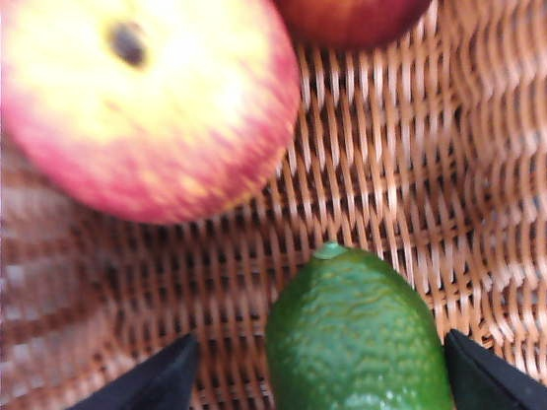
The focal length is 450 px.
Turning the photo upside down by flipping it top to bottom, on which side would the red-yellow apple near (149, 99) appear, right or left?
Answer: left
Which way should the wrist shift in the image, left or right, to go from hovering above the avocado near (360, 370) to hovering above the red-yellow apple near (149, 99)?
Answer: left
Which of the image's two halves, right or left, should you print if you want the part of the wicker basket near (512, 197) in the print?
Answer: right
